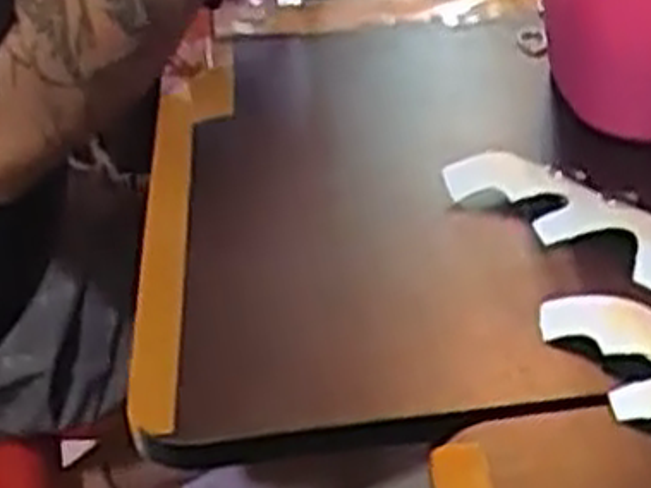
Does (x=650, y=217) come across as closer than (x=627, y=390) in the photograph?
No

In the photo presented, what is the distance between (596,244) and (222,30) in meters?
0.379

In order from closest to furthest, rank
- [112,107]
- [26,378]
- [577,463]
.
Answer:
[577,463] < [112,107] < [26,378]

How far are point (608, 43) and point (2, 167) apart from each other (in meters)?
0.347

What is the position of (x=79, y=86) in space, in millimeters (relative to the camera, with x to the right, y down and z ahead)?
(-139, -90, 734)

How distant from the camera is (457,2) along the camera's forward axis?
3.051 feet

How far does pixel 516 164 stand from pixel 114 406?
0.501 m

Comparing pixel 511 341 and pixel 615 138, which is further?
pixel 615 138

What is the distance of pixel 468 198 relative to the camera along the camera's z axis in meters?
0.680

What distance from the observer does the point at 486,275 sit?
604mm

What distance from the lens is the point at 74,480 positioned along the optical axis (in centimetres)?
124.6

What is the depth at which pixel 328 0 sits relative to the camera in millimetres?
907

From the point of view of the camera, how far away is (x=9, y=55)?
70.4cm

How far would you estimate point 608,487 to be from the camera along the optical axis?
19.37 inches

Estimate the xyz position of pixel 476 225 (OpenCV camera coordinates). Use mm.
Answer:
(82, -10, 681)

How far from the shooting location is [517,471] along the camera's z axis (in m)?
0.499

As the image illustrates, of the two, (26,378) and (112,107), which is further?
(26,378)

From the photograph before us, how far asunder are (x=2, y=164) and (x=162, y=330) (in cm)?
25.0

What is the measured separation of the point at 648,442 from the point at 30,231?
0.740 meters

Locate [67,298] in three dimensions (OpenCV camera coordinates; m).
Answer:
(-0.199, 0.041, 1.017)

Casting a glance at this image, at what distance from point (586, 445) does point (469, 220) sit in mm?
198

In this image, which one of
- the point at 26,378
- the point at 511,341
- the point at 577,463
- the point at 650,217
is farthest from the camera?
the point at 26,378

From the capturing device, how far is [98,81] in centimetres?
73.9
